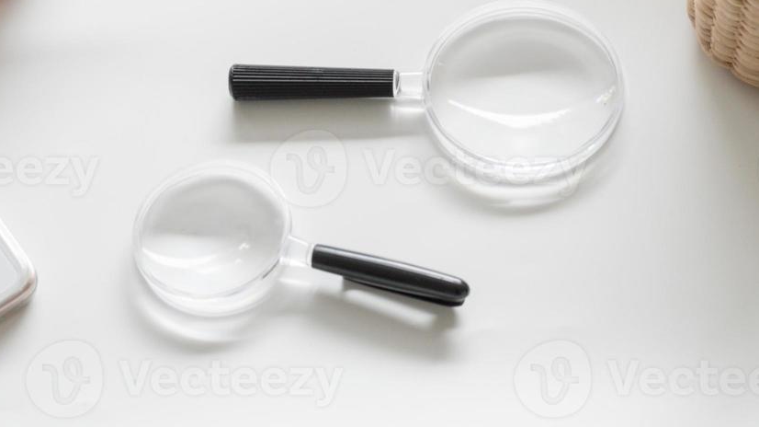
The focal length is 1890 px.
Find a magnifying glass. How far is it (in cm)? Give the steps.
Pixel: (487, 91)
Edges: (232, 80), (622, 97)
Apparent span = sqrt((622 - 232)**2 + (97 - 80)**2) = 390 px
Actual span ~ 14.3 cm
Depth = focal length * actual span / apparent span = 1890 * 14.3 / 390 = 69.3 cm
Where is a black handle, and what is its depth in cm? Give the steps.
Pixel: (310, 82)
Edges: (227, 80), (393, 83)
Apparent span = sqrt((393 - 227)**2 + (83 - 80)**2) = 166 px
Actual span ~ 6.1 cm
Depth = focal length * actual span / apparent span = 1890 * 6.1 / 166 = 69.5 cm
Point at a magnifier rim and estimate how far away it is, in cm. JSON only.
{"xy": [504, 164], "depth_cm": 67.0}
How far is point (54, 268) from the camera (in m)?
0.664
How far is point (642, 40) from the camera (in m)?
0.701
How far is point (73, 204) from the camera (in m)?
0.678
